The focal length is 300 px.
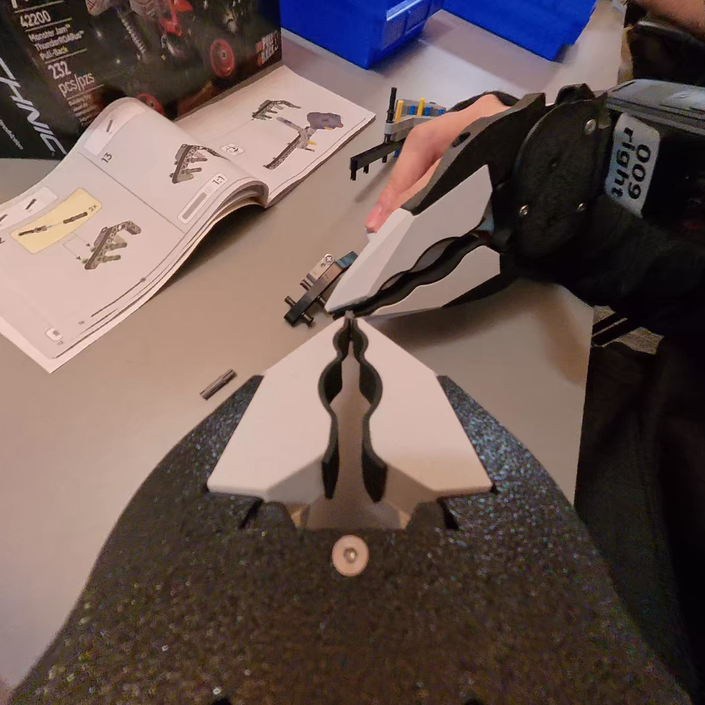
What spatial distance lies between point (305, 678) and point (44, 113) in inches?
13.63

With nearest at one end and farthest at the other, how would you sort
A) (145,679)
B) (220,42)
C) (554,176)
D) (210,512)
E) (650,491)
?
(145,679) → (210,512) → (554,176) → (650,491) → (220,42)

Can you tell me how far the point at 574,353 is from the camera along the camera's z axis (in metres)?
0.243

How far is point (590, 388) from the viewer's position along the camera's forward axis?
9.86 inches

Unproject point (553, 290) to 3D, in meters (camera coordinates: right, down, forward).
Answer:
(0.187, -0.057, 0.276)

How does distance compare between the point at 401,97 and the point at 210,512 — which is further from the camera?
the point at 401,97

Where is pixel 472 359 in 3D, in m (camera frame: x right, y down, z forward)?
(0.092, 0.005, 0.226)

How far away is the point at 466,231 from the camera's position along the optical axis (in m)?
0.153

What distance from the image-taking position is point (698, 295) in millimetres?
247

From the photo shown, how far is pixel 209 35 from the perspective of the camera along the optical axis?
0.270 metres

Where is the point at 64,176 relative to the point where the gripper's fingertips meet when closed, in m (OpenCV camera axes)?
(-0.217, -0.118, 0.070)

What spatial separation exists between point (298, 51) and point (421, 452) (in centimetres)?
50.6

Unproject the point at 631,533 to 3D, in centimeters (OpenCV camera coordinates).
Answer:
(18.0, 11.7, 19.1)

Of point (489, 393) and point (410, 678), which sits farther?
point (489, 393)

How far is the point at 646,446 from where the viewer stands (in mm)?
216

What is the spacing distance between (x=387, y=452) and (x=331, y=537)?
0.025 meters

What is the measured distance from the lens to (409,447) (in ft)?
0.241

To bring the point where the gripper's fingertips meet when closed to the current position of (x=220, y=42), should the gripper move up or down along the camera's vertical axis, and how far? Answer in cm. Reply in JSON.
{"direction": "up", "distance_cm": 28.2}

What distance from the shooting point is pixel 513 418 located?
0.691ft

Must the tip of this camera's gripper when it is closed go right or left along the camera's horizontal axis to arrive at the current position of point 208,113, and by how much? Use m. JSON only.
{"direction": "left", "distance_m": 0.142}

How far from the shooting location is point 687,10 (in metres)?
0.636

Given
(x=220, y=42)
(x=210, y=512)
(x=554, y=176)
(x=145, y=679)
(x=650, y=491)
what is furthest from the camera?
(x=220, y=42)

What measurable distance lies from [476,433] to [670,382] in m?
0.282

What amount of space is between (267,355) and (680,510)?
0.280 metres

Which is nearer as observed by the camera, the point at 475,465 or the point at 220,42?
the point at 475,465

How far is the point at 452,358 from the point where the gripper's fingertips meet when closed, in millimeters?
104
